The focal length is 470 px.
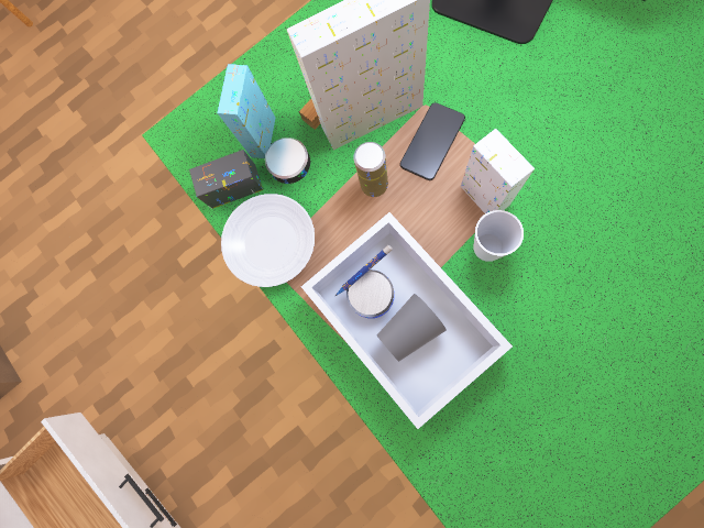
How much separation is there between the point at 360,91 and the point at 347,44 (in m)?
0.127

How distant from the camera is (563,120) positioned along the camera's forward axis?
0.889m

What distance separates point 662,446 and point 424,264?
48.5 cm

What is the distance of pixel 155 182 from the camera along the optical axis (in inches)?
69.92

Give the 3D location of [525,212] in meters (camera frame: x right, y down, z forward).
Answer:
(0.319, -0.094, 0.863)

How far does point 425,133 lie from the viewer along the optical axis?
906 millimetres

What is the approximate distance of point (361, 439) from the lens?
59.58 inches

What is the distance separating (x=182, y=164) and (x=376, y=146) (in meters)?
0.431

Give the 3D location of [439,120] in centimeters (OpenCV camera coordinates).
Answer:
(16.9, -27.8, 90.8)

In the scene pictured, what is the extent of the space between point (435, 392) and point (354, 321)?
7.35 inches

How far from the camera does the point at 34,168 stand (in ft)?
6.058

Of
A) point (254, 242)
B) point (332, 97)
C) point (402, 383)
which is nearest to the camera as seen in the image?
point (332, 97)

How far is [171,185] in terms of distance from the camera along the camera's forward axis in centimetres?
176.6

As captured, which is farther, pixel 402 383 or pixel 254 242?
pixel 254 242

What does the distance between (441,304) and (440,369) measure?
0.114m

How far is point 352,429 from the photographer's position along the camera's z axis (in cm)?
152.2

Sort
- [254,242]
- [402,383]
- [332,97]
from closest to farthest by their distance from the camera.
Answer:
[332,97] < [402,383] < [254,242]

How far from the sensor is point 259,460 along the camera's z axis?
5.040 feet

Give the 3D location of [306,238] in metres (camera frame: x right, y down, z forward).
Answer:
(-0.086, -0.049, 0.884)

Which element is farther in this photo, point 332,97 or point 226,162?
point 226,162

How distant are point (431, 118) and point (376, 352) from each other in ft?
1.512

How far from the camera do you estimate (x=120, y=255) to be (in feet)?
5.686

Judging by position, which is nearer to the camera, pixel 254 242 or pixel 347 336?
pixel 347 336
